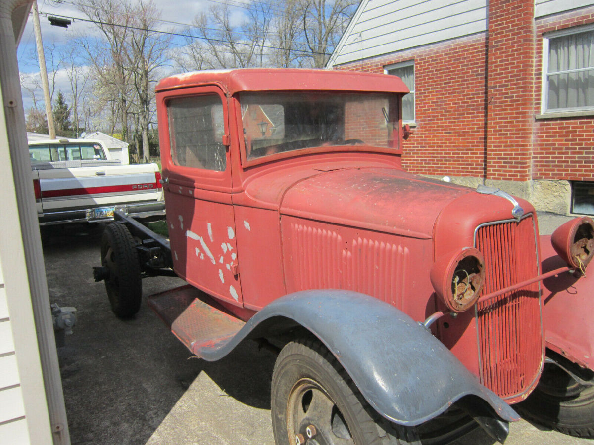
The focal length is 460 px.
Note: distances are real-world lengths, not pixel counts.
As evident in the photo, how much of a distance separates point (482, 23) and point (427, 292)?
703cm

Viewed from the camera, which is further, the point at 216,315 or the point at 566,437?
the point at 216,315

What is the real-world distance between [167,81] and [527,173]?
19.6 ft

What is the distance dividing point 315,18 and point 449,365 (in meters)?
30.5

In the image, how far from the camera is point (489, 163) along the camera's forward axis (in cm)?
764

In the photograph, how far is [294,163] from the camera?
2.92 meters

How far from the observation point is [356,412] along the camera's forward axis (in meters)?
1.78

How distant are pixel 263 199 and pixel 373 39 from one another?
25.4ft

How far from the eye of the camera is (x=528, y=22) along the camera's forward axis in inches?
272

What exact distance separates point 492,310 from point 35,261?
2.07 m

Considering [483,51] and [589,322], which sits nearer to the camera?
[589,322]

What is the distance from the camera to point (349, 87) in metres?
2.96

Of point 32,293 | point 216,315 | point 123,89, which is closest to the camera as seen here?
point 32,293

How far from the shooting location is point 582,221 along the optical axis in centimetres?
236

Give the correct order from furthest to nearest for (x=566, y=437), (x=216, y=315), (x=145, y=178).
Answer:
(x=145, y=178) → (x=216, y=315) → (x=566, y=437)

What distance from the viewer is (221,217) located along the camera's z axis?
3.04m

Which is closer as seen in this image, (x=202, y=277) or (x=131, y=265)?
(x=202, y=277)

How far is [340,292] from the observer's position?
7.04 feet

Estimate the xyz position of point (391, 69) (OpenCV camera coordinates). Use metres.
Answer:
(1.89, -3.06, 9.23)

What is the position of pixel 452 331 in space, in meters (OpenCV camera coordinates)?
(0.69, 0.48, 2.04)

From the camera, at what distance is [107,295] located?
5215 mm

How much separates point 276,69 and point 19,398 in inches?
85.9

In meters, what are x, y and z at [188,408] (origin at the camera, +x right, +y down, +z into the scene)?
(-0.70, 1.20, 2.98)
